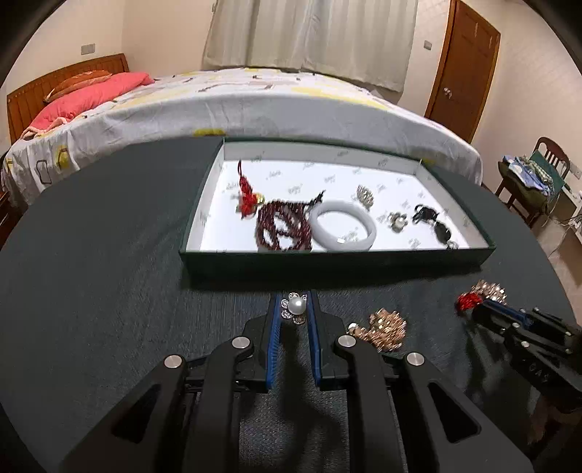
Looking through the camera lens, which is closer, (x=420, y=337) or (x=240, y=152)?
(x=420, y=337)

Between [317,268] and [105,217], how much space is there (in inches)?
10.18

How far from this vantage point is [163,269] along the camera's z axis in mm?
166

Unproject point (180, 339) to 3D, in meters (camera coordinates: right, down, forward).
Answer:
(-0.076, 0.070, 0.127)

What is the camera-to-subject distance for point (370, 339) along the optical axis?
0.138m

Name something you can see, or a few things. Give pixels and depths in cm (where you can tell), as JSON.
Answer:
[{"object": "chair", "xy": [521, 186]}, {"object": "red knot charm", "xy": [248, 198], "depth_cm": 22.6}, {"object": "white bangle", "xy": [344, 225]}, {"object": "bed", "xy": [255, 102], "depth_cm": 43.7}, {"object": "pearl brooch", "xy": [297, 306], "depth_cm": 12.6}]

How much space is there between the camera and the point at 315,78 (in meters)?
1.059

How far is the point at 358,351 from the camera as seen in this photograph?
0.067 metres

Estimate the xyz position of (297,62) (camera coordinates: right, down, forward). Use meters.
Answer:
(0.045, -1.347, 1.345)

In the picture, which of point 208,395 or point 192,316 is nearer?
point 208,395

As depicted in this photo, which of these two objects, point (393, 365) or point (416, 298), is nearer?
point (393, 365)

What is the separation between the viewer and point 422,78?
4.611ft

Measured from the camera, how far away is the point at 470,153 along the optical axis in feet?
1.640

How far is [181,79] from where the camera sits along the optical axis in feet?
3.104

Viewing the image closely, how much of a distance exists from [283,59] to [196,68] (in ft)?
2.372

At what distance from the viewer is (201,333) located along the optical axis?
0.133 m

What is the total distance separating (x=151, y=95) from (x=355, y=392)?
0.885m

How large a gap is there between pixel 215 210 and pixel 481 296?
1.003 feet
